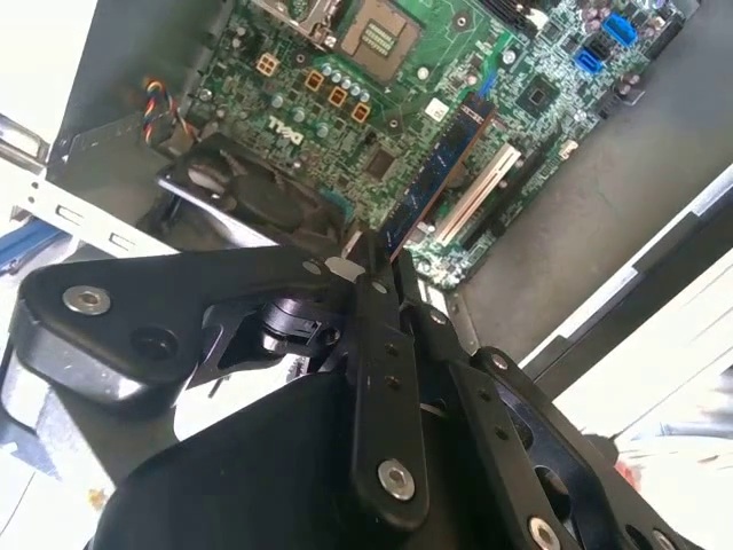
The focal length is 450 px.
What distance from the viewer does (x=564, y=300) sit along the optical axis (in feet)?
0.868

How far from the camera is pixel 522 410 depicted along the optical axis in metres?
0.104

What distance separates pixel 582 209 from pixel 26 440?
301 mm

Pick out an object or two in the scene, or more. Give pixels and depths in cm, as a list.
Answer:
- ram [441,171]: 14.3 cm

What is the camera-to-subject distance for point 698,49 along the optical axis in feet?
0.881

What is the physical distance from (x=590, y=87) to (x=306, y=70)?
193 millimetres

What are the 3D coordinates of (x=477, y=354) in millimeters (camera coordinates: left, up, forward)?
(-29, -21, 117)

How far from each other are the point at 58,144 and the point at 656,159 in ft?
0.991

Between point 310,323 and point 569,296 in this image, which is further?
point 569,296

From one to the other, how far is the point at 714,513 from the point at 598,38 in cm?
102.7

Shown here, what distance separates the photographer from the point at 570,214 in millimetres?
299

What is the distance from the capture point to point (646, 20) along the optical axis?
28.6cm

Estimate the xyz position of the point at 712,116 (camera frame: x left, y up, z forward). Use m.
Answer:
(-0.182, 0.083, 0.235)

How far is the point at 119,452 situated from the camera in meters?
0.062

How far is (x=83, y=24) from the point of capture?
0.163 metres

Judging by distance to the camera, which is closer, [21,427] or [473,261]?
[21,427]

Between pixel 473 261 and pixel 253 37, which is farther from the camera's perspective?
pixel 473 261

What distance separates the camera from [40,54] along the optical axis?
16.8 centimetres
